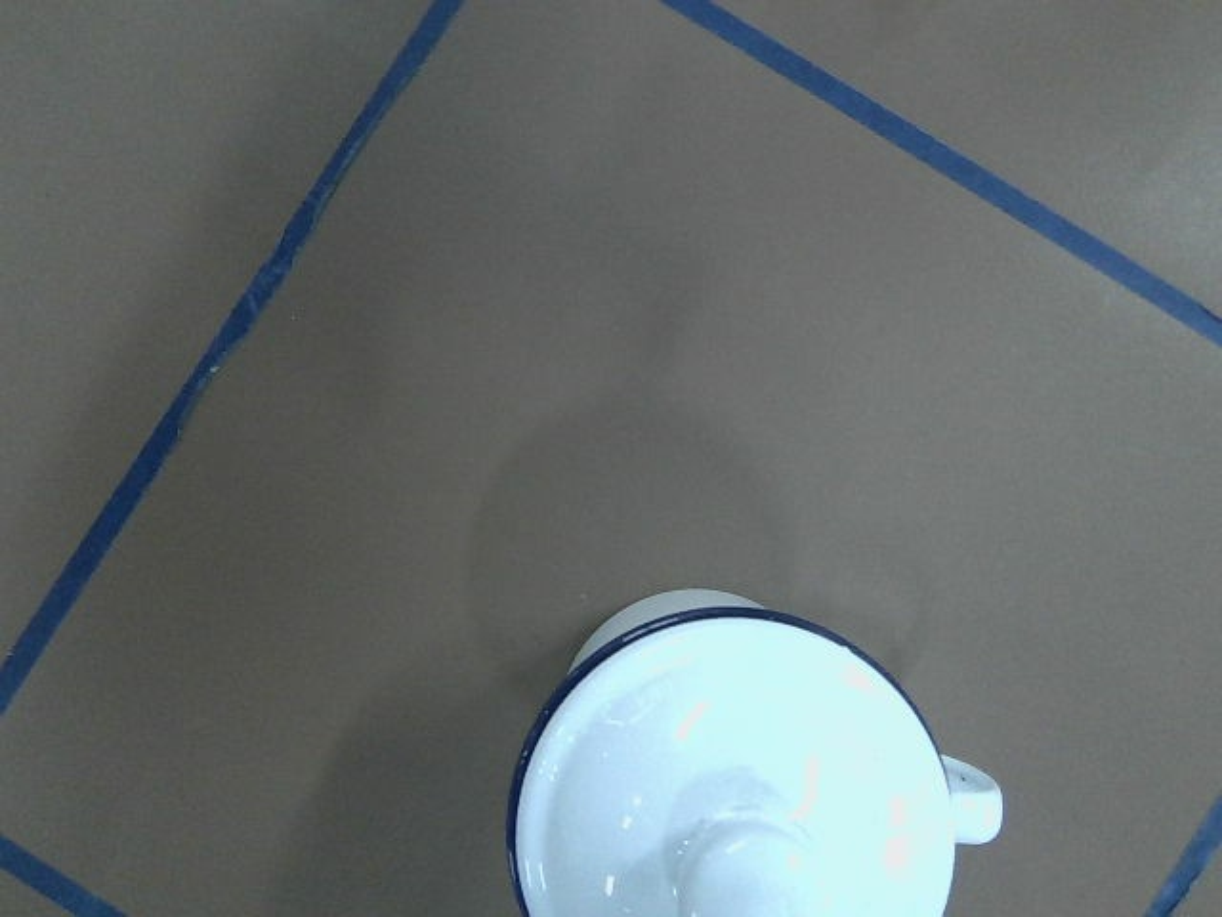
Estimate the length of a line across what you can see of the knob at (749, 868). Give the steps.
True span ≈ 3.0 cm
Endpoints: (680, 868), (814, 868)
Span in pixels = 814 − 680 = 134 px
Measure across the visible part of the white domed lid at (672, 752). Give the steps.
True span ≈ 10.2 cm
Endpoints: (522, 752), (938, 752)
Span in pixels = 938 − 522 = 416 px
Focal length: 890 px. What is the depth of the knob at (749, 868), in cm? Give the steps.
Depth = focal length × true span ÷ span in pixels = 890 × 3.0 ÷ 134 = 19.9 cm
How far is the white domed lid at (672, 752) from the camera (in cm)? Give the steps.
Depth = focal length × true span ÷ span in pixels = 890 × 10.2 ÷ 416 = 21.8 cm
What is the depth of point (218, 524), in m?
0.321
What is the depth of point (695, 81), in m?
0.325
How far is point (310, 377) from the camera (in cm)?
32.2
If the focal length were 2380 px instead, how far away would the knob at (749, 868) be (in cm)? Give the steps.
Depth = focal length × true span ÷ span in pixels = 2380 × 3.0 ÷ 134 = 53.3 cm
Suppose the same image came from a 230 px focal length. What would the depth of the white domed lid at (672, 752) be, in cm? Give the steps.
Depth = focal length × true span ÷ span in pixels = 230 × 10.2 ÷ 416 = 5.6 cm
